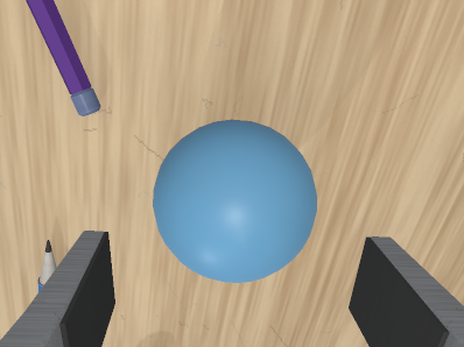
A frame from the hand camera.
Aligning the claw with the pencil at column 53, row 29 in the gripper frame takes 6.0 centimetres left and 5.9 centimetres up.
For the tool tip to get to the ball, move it 0.1 centimetres right, 1.5 centimetres up and 1.1 centimetres forward.
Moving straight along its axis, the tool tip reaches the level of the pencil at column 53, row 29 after 5.4 centimetres.
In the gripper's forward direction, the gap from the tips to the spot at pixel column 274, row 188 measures 1.4 centimetres.
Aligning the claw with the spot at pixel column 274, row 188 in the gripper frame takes 1.2 centimetres right and 1.7 centimetres up.
